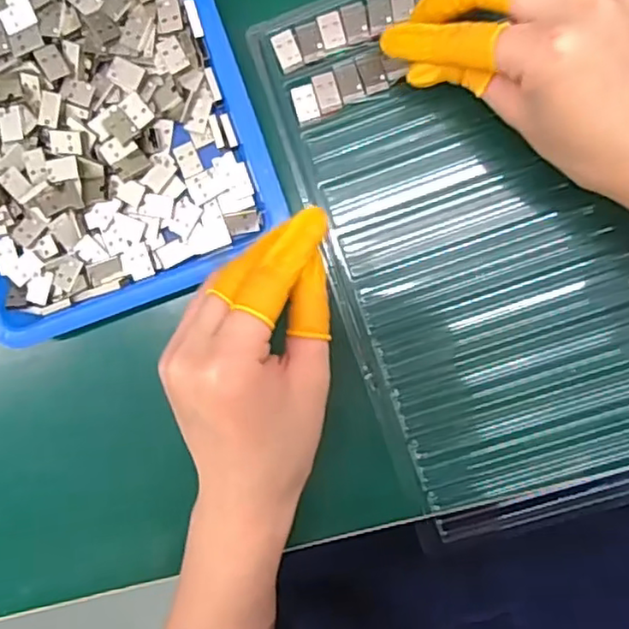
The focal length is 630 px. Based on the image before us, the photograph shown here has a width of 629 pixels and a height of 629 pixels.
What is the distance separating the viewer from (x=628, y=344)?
0.34 metres

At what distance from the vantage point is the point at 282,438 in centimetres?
26.5

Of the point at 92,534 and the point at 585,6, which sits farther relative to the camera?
the point at 92,534

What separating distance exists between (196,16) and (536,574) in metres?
0.31

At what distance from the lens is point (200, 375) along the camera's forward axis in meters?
0.25

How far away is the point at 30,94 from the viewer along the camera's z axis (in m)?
0.32

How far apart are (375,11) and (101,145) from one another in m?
0.16

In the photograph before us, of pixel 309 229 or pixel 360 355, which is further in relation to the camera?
pixel 360 355

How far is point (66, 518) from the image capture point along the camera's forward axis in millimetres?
358

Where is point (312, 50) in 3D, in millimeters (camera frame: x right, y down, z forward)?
(-2, -139, 328)

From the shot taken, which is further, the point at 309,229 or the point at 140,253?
the point at 140,253

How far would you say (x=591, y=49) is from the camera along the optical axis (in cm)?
25.2

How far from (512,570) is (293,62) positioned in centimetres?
27.1

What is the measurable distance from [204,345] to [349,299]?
0.11 meters

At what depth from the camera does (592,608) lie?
26.5 centimetres

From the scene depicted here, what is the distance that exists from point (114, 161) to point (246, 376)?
157 millimetres

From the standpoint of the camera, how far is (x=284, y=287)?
26.2cm

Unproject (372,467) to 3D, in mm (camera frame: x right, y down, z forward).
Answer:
(30, 81, 348)

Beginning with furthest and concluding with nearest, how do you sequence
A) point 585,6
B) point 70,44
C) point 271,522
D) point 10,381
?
point 10,381 > point 70,44 > point 271,522 > point 585,6

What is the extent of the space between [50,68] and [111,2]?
0.152ft

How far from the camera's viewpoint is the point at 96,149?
32.5 centimetres

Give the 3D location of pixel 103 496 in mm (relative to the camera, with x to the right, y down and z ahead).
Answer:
(-122, 104, 359)

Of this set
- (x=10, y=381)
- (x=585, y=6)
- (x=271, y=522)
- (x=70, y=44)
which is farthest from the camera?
(x=10, y=381)
